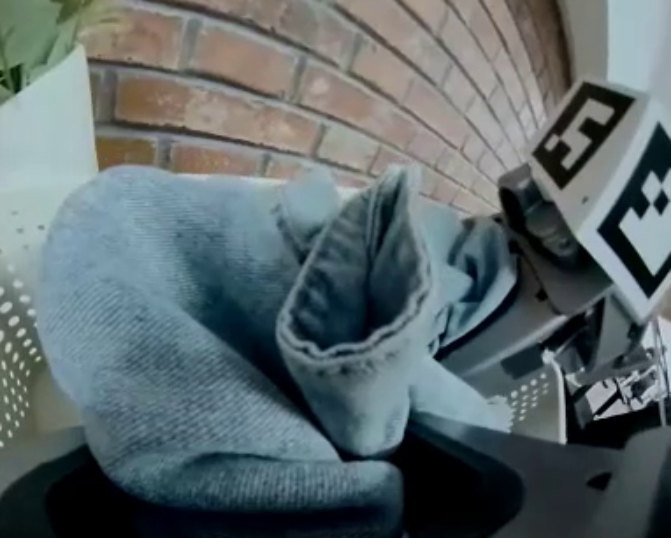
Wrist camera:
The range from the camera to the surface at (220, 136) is 24.8 cm.
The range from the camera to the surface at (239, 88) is 22.7 cm.
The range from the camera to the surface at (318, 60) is 25.5 cm.
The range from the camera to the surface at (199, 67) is 19.0 cm.
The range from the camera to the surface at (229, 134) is 25.3 cm.
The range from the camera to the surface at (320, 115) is 30.6 cm.
